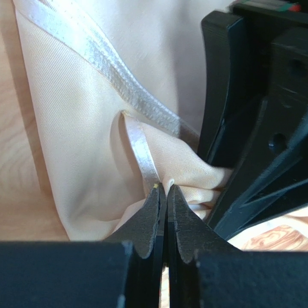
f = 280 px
Question: State whether the napkin at pixel (77, 147) appears left or right of the gripper.
Answer: Left, no doubt.

Question: Project the fingertip-to-napkin at pixel (77, 147) vector onto the approach axis: how long is it?
Answer: About 1.3 centimetres.

